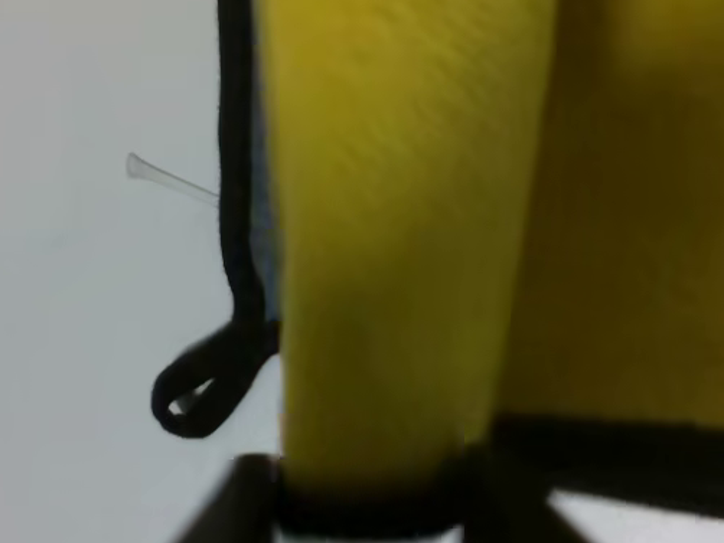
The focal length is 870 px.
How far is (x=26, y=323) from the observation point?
0.874 ft

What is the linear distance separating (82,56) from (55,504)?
5.44 inches

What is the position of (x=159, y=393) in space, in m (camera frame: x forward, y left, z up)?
(0.245, 0.057, -0.035)

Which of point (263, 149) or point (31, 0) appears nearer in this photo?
point (263, 149)

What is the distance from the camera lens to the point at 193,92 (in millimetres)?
223

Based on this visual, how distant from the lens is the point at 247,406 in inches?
9.11

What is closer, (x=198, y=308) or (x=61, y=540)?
(x=198, y=308)

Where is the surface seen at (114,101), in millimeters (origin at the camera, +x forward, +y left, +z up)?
(236, 67, 46)

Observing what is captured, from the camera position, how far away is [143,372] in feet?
0.81

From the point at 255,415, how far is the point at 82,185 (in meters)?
0.08

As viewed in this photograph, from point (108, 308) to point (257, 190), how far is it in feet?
0.21

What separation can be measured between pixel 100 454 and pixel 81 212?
0.07 meters

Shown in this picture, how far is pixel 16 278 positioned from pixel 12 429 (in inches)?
1.99

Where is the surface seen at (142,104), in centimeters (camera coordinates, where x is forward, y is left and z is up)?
(23.1, 5.8, 4.4)

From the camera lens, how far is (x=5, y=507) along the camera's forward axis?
0.936ft

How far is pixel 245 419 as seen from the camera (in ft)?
0.76

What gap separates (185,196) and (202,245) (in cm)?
1.4

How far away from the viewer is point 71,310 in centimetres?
25.7

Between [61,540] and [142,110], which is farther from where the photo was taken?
[61,540]

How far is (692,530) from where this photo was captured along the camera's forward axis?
0.597 ft

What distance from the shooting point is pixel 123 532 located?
0.26 m
